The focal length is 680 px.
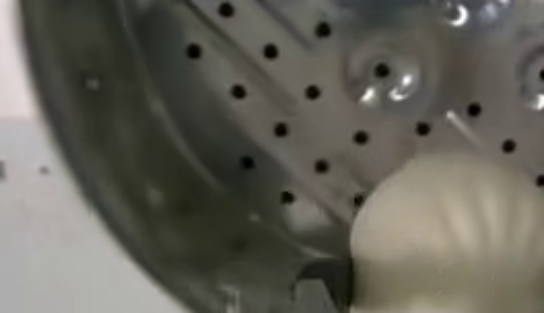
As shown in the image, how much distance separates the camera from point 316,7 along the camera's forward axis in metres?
0.271

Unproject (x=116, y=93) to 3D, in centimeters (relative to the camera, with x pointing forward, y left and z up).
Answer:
(26.9, 5.6, 2.4)

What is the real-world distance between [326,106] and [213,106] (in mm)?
47

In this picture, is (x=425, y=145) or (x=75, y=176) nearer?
(x=75, y=176)

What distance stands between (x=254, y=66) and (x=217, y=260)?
7.9 cm

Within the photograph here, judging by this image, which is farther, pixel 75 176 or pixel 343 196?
pixel 343 196

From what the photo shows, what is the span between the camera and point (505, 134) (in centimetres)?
28.2

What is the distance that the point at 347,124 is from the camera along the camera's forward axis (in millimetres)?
290

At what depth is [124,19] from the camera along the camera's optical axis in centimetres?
27.3

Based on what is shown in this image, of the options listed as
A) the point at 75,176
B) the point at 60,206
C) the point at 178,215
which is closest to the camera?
the point at 75,176

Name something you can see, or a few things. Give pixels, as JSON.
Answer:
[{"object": "cream-white baozi", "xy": [460, 244]}]

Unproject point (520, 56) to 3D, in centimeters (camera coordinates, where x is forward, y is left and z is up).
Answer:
(26.6, -10.3, 4.1)

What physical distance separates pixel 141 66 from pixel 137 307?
297 mm

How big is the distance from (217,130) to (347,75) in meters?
0.059

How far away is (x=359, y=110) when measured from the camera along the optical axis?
28.7 cm

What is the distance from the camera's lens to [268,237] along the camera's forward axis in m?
0.300

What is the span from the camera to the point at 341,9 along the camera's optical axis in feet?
0.884

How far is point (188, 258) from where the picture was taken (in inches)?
10.81
